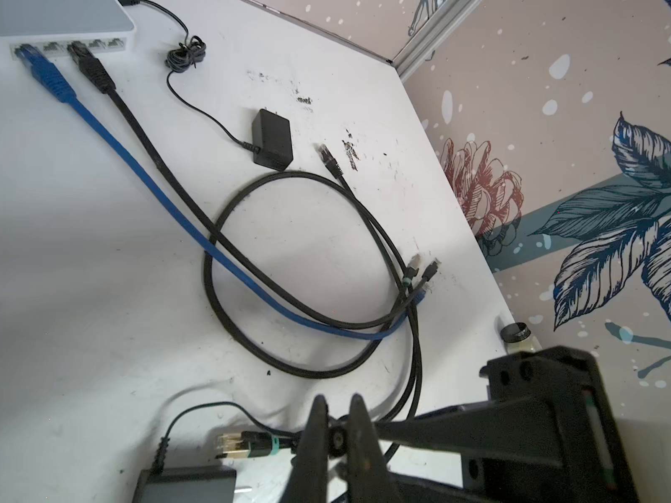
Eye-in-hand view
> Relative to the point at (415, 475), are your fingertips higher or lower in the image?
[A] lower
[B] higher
[B]
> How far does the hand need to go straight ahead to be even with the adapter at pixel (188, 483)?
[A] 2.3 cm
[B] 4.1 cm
[A]
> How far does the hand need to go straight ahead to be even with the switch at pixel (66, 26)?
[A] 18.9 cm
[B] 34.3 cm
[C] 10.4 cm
[A]
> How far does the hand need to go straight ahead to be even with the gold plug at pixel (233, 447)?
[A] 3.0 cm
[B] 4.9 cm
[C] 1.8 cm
[B]
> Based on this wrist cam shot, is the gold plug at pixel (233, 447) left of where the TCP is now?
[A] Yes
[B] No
[A]
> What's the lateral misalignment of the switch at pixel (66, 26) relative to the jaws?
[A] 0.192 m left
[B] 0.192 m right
[A]
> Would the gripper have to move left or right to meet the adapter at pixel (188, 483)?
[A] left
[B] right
[A]
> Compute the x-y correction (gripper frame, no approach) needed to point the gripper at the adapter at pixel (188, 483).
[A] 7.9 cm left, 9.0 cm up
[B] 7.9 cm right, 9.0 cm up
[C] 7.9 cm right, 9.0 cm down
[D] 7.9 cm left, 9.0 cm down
[D]
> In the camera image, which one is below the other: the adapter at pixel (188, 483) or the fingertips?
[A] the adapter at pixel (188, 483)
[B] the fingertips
[A]
